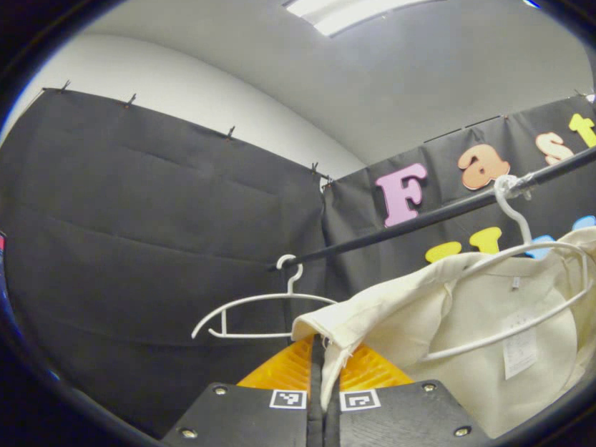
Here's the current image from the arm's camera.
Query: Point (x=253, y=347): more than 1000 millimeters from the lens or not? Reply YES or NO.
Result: NO.
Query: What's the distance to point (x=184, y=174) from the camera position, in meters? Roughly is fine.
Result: It's about 0.95 meters away.
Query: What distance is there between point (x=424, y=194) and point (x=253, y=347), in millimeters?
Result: Straight line: 1064 millimeters.
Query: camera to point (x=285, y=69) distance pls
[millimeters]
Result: I'd estimate 1978 millimeters.
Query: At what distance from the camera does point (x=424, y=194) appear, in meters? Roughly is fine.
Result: Depth: 0.94 meters.
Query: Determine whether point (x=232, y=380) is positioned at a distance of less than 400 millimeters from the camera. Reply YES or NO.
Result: NO.
